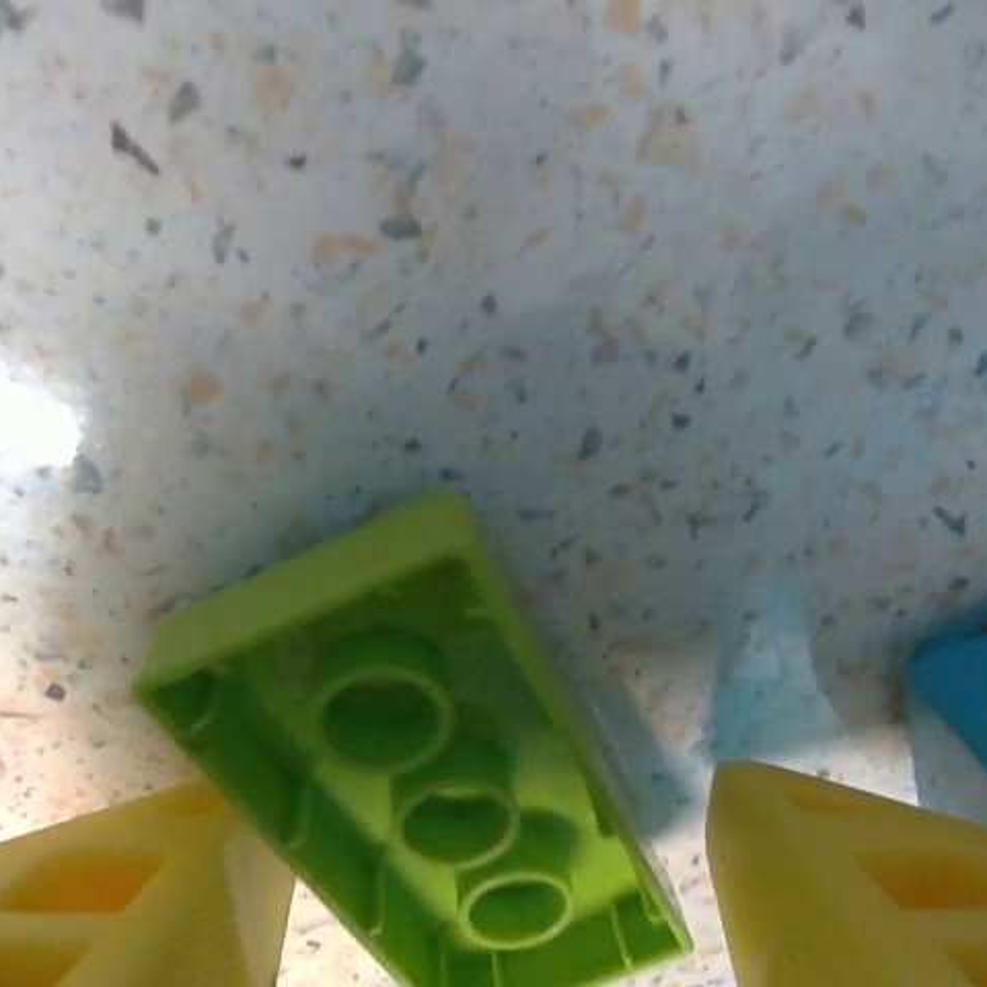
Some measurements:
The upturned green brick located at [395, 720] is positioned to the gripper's left.
